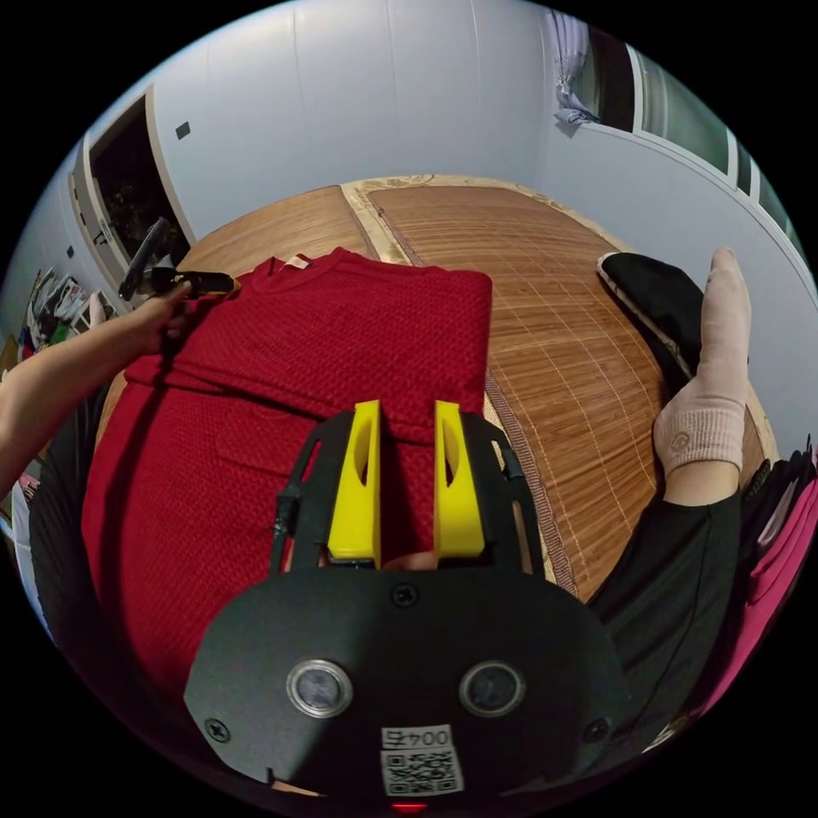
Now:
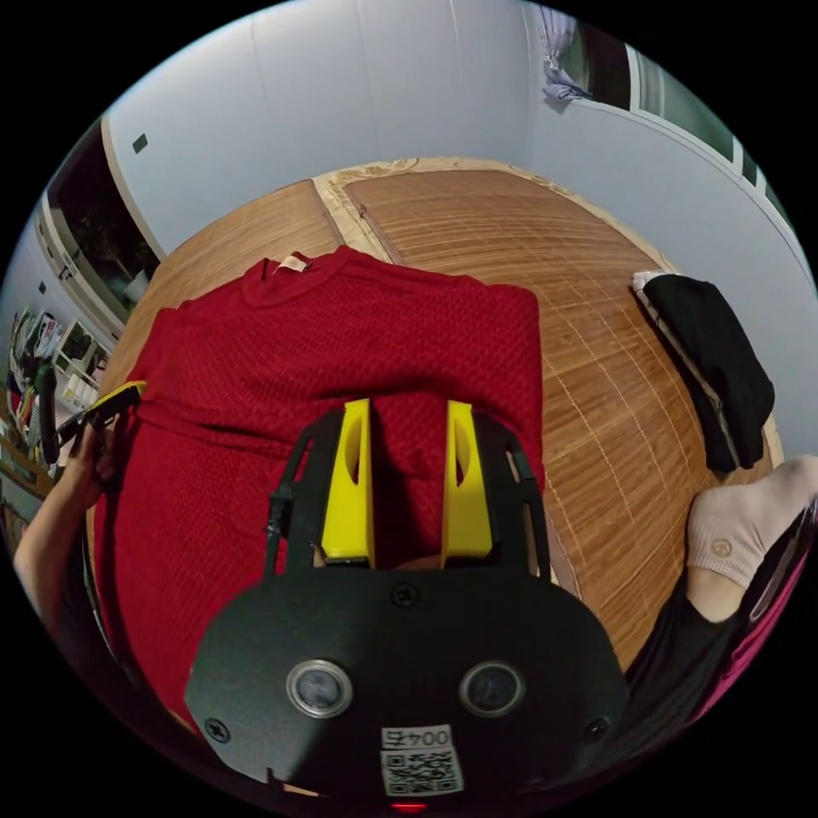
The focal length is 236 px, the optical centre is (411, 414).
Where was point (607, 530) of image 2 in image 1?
[558, 413]
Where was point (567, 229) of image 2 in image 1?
[550, 232]
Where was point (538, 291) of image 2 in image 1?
[508, 266]
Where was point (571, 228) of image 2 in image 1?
[554, 232]
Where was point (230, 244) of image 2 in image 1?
[266, 231]
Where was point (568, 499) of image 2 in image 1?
[517, 381]
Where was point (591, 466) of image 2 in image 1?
[538, 365]
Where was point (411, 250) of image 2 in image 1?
[414, 238]
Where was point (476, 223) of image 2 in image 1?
[470, 224]
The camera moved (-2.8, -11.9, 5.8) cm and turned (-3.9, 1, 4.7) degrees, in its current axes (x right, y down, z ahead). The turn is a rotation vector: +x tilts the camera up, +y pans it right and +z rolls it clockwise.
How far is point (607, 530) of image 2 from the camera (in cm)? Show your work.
Match in image 1: (558, 413)
Lens distortion: too large to triangulate
Estimated depth ≈ 13.8 cm
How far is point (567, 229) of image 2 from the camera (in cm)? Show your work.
Match in image 1: (550, 232)
Lens distortion: too large to triangulate
Estimated depth ≈ 34.4 cm
